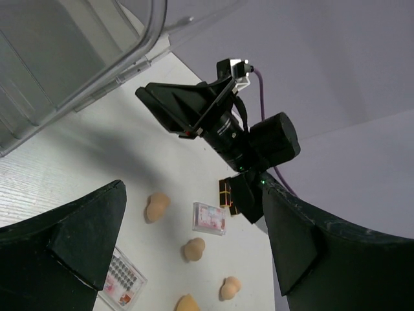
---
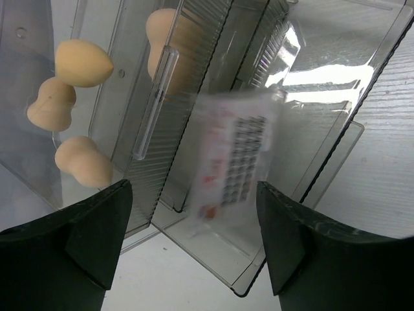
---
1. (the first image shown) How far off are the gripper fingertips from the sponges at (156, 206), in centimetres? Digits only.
34.2
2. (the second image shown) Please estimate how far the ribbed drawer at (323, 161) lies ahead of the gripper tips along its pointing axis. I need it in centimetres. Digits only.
7.6
